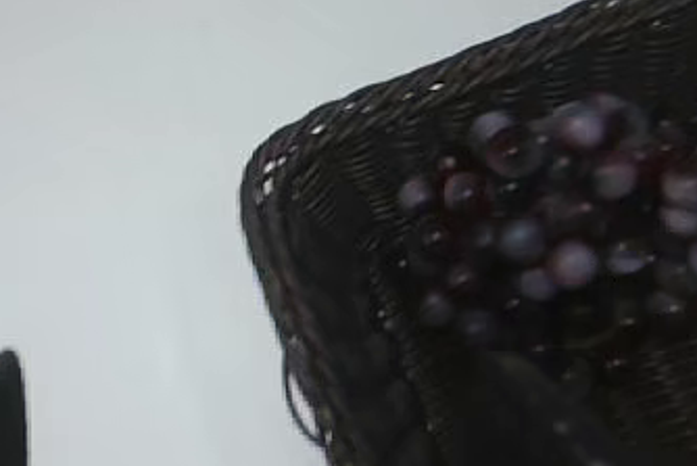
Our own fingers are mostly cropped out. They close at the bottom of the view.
> Is the gripper currently to the right of the grape at 585,222, so that it must move left? (yes/no)
no
> how far is the black basket at 314,312 in front of gripper along the direction its pointing
Report lengths in centimetres. Leave out the unit.
20.7
> What is the projected distance from the fingertips to the grape at 585,222 along the approach direction (centimetres)? Leave out the unit.
25.1
> Sighting down the gripper, is the black basket at 314,312 within 5 cm of that line? (yes/no)
no
